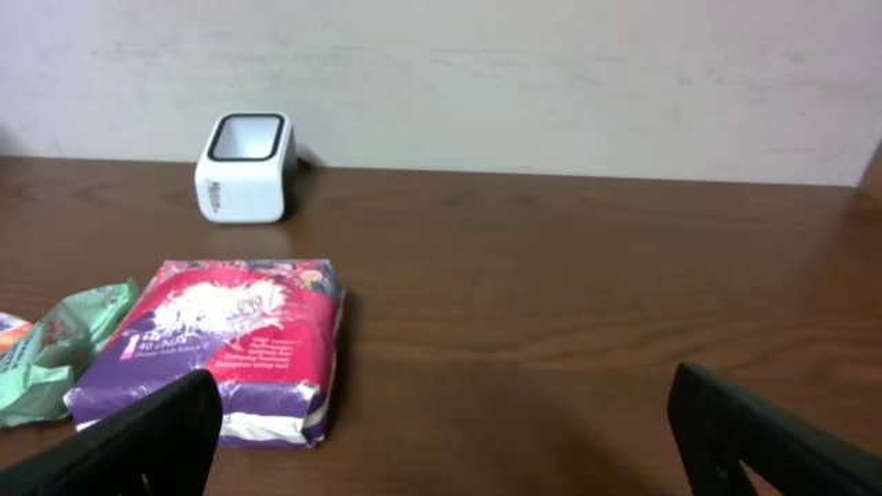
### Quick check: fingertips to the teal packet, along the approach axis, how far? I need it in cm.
12.7 centimeters

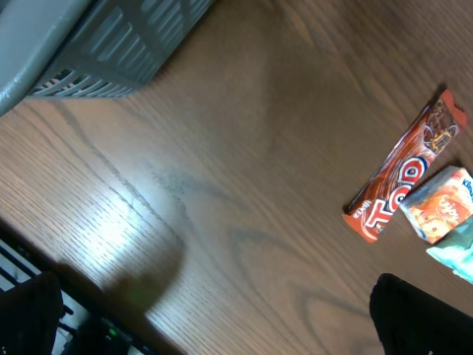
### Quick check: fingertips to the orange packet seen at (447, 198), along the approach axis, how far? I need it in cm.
22.0 centimeters

